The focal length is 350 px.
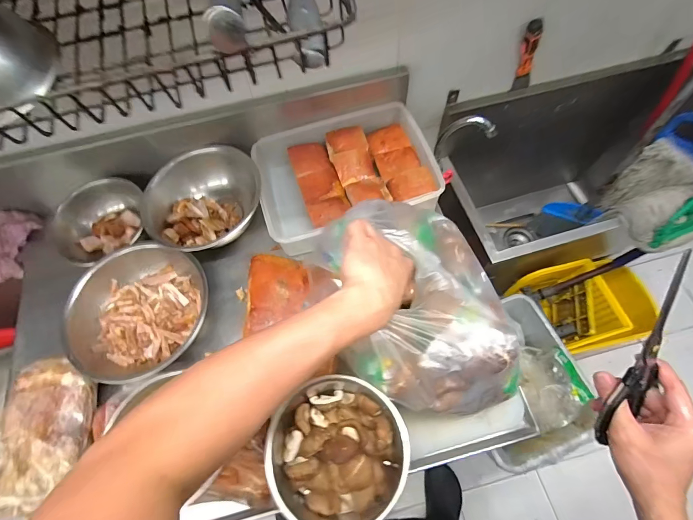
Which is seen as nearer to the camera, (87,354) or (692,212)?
(87,354)

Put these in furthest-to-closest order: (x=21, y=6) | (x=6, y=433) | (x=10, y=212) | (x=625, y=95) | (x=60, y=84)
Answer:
(x=625, y=95) > (x=10, y=212) > (x=6, y=433) > (x=21, y=6) > (x=60, y=84)

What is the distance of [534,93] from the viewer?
34.75 inches

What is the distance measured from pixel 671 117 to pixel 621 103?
0.779ft

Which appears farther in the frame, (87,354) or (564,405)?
(564,405)

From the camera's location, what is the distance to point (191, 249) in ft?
2.193

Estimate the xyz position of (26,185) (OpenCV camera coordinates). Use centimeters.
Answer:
(-68.5, -16.0, 75.6)

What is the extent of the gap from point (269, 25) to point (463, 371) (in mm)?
455

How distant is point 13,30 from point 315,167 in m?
0.486

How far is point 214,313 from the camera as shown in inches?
27.93

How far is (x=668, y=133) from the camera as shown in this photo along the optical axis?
36.89 inches

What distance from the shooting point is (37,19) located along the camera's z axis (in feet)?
1.292

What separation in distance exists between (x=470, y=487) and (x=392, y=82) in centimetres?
129.8

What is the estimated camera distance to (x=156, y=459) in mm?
232

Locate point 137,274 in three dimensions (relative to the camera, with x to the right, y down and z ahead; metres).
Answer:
(-0.416, 0.028, 0.702)

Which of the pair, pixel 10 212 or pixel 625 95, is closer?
pixel 10 212

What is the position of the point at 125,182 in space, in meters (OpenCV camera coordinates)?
(-0.442, -0.154, 0.705)

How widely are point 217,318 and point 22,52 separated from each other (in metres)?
0.486

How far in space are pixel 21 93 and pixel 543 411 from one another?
1137 mm

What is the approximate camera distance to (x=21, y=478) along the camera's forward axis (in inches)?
20.74

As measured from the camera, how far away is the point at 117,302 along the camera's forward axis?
0.661 metres

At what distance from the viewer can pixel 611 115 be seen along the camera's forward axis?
113.6 centimetres

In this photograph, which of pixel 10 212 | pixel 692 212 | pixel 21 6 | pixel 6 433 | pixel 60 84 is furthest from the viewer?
pixel 692 212
